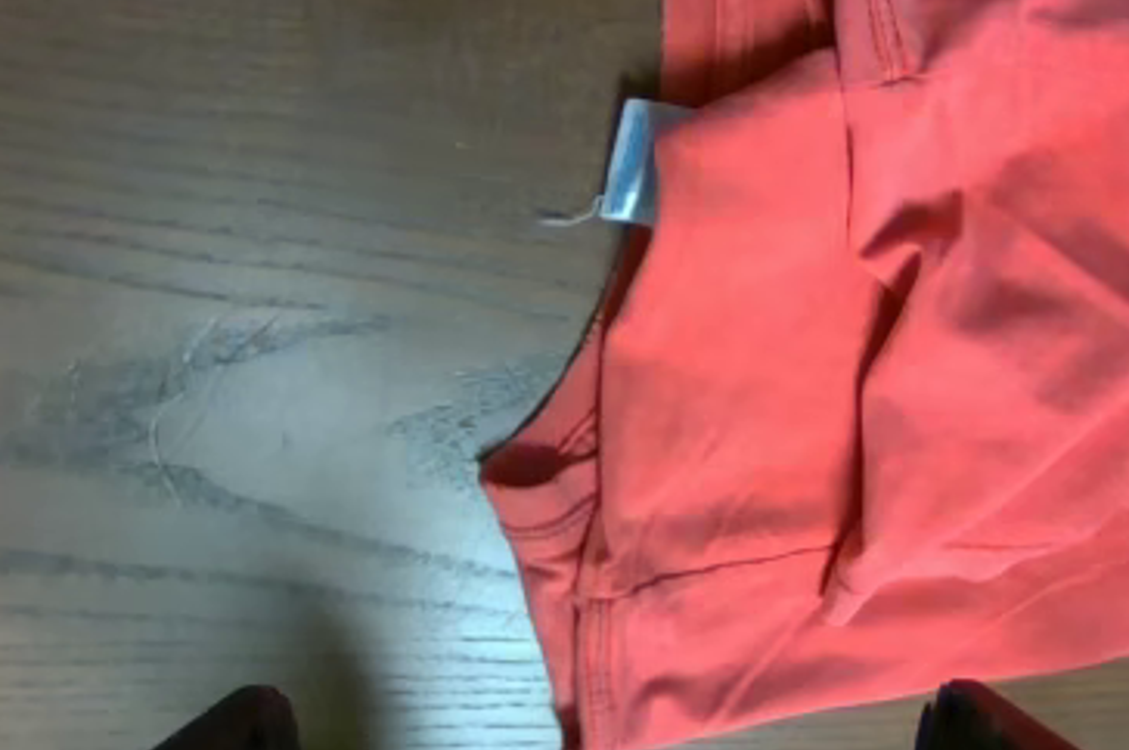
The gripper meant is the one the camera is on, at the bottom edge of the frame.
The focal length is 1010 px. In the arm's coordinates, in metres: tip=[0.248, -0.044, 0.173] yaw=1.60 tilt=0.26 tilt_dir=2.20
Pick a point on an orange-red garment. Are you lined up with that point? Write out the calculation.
Orange-red garment: pixel (1124, 69)
Where the gripper would land: (457, 298)
Error right in the picture ≈ 0.170 m
Error up in the picture ≈ 0.059 m
Picture right, in the arm's axes = (cos(yaw), sin(yaw)) = (cos(1.60), sin(1.60)) = (-0.029, 1.000)
Picture up, in the arm's axes = (-sin(yaw), cos(yaw)) = (-1.000, -0.029)
Move = error right * picture right + error up * picture up = 0.170 * (-0.029, 1.000) + 0.059 * (-1.000, -0.029) = (-0.064, 0.168) m
Goal = tip + move = (0.248, -0.044) + (-0.064, 0.168) = (0.184, 0.124) m
Length of the move = sqrt((-0.064)^2 + 0.168^2) = 0.180 m
Lined up (within 0.02 m)? 0.180 >= 0.02, so no
